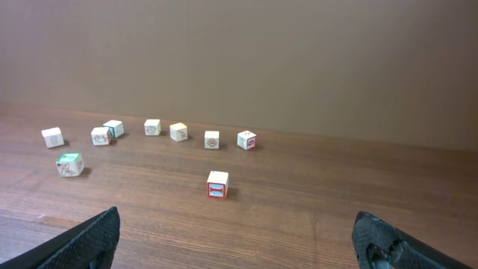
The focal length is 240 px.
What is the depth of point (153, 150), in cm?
50.8
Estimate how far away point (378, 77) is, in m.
0.541
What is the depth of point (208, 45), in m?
0.569
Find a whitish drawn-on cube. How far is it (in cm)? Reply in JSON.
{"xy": [218, 179], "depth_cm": 38.0}
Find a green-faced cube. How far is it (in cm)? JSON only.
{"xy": [70, 164], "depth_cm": 40.8}
